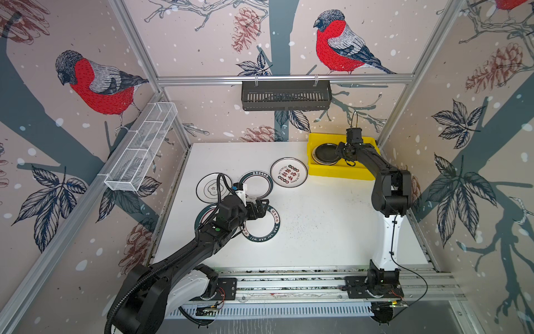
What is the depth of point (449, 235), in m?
0.776
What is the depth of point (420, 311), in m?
0.697
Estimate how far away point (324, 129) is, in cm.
123.1
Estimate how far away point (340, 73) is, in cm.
97.7
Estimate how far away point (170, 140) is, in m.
1.126
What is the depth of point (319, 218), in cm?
93.4
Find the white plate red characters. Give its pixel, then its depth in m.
(287, 172), 1.104 m
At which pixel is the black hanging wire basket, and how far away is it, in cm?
(287, 95), 109.3 cm
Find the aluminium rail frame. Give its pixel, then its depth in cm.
(296, 285), 75.8 cm
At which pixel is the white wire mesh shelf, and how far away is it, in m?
(127, 171), 0.720 m
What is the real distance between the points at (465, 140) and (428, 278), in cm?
53.6
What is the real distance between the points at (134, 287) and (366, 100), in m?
1.175
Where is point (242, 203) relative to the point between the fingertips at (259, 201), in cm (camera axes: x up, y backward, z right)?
0.6, 7.2, -5.9
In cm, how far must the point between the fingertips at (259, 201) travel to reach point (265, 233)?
14.9
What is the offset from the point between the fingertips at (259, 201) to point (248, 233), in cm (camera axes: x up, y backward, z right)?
-14.3, -2.7, -5.0
